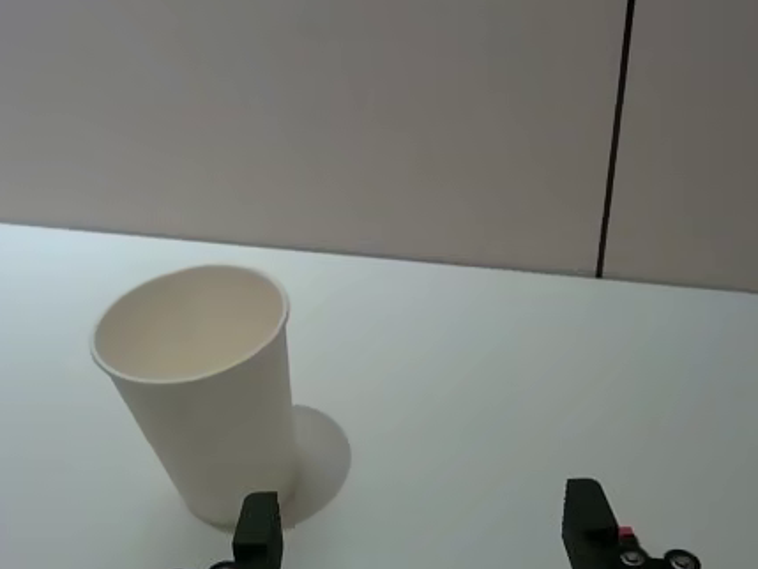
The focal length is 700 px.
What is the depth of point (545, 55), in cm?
42.6
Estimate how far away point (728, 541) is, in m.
0.337
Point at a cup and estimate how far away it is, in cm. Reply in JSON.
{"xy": [189, 347], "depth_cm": 35.8}
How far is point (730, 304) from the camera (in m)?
0.476
